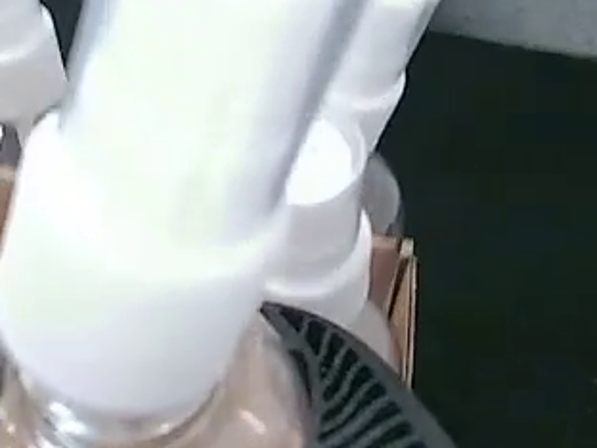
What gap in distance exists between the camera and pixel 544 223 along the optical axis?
0.993ft

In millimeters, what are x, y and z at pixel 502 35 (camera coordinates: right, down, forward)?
(95, -89, 423)

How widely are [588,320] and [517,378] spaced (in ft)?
0.107

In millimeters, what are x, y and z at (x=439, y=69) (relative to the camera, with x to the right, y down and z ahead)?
(56, -62, 359)

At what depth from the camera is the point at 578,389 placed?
0.259 metres

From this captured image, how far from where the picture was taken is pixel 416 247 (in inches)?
11.47

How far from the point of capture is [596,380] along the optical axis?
10.31 inches

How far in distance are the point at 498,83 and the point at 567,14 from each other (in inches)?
3.40

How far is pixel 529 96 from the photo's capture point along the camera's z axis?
0.349 m

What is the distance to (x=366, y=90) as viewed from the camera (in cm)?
16.2

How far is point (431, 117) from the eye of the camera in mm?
337

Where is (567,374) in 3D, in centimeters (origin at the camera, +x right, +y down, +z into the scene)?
(7.6, 4.3, 26.2)

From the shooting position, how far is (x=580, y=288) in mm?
284

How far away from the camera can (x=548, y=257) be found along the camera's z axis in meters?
0.292

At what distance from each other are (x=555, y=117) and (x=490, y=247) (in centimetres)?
7.5
